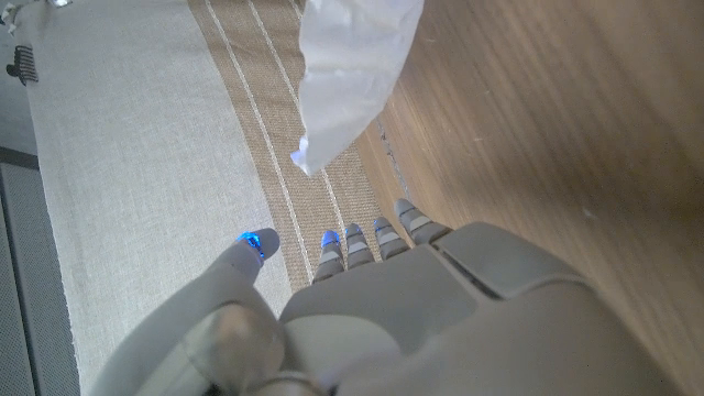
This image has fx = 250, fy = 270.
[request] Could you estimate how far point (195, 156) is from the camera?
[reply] 64.2 cm
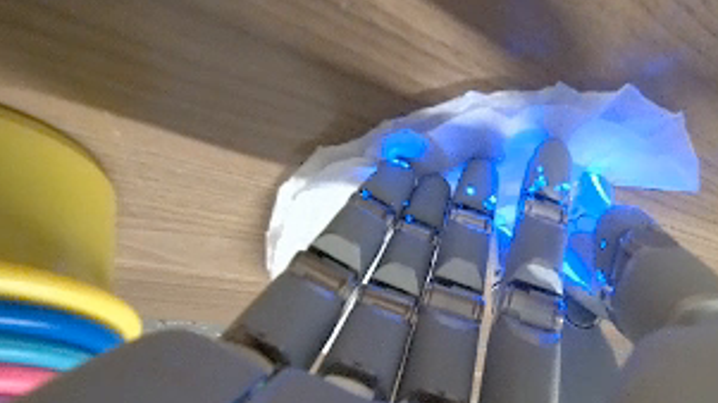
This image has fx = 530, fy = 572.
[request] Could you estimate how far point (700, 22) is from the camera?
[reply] 10.1 cm
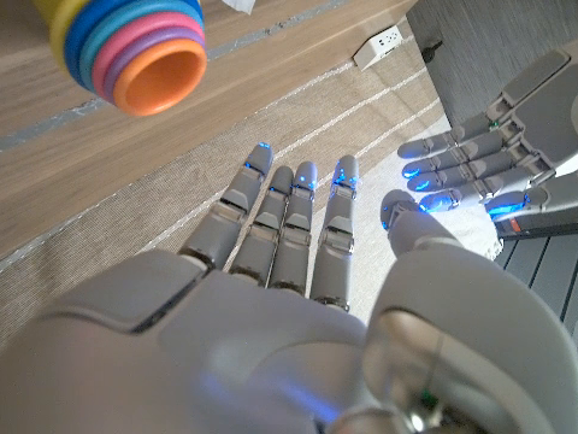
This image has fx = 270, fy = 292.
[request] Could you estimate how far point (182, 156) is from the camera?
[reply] 55.8 cm
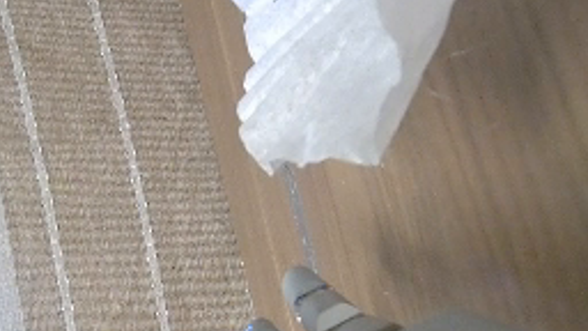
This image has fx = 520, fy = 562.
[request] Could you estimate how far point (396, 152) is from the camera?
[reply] 20.1 cm
